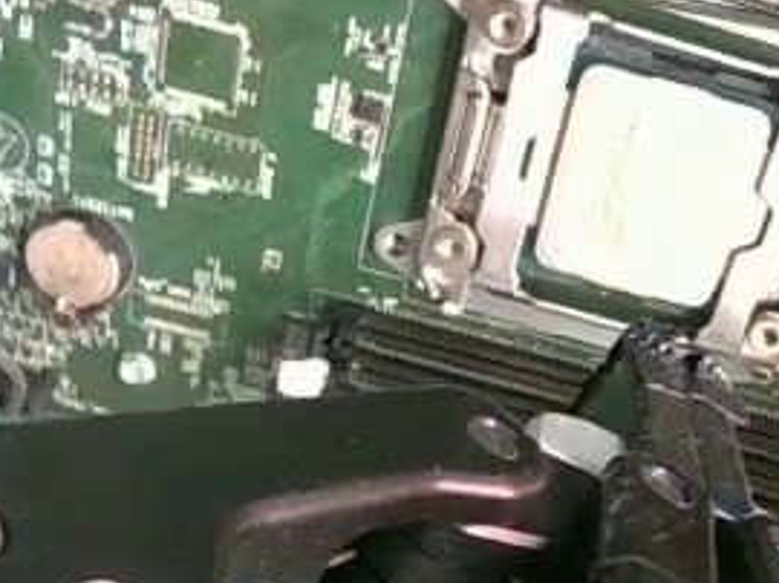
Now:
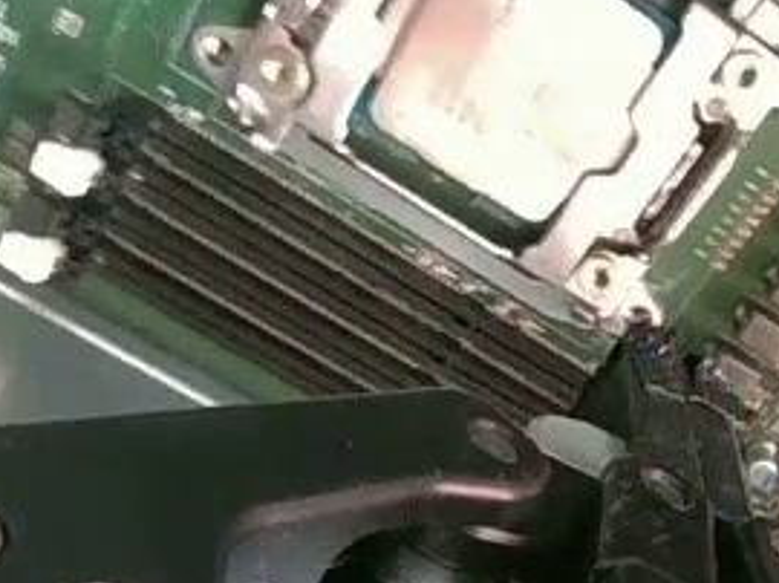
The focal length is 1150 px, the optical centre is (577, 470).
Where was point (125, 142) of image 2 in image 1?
[344, 342]
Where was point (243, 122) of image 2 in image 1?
[433, 296]
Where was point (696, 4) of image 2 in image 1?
out of view
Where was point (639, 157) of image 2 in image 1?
[775, 225]
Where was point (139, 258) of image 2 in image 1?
hidden
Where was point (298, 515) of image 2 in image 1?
on the gripper
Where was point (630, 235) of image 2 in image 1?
out of view
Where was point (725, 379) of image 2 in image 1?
out of view
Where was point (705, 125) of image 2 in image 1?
out of view
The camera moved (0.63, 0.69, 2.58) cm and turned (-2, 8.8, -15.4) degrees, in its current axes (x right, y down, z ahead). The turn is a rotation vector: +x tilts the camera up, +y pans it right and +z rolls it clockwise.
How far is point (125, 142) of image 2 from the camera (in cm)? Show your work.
Match in image 1: (344, 342)
Lens distortion: small
Without the rotation = (344, 342) rotated by (2, -8.8, 15.4) degrees = (204, 211)
Shift in x = 204 - 125 = 79 px
Pixels from centre = 204 - 577 = -373 px
Depth = (focal length * move right - pixels from centre * move ahead) / shift = (1150 * 0.63 - (-373) * 2.58) / 79 = (724.5 - (-962.34)) / 79 = 1686.84 / 79 = 21.4 cm
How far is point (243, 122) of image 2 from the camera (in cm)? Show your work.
Match in image 1: (433, 296)
Lens distortion: small
Without the rotation = (433, 296) rotated by (2, -8.8, 15.4) degrees = (309, 192)
Shift in y = 192 - 122 = 70 px
Pixels from centre = 192 - 470 = -278 px
Depth = (focal length * move down - pixels from centre * move ahead) / shift = (1150 * 0.69 - (-278) * 2.58) / 70 = (793.5 - (-717.24)) / 70 = 1510.74 / 70 = 21.6 cm
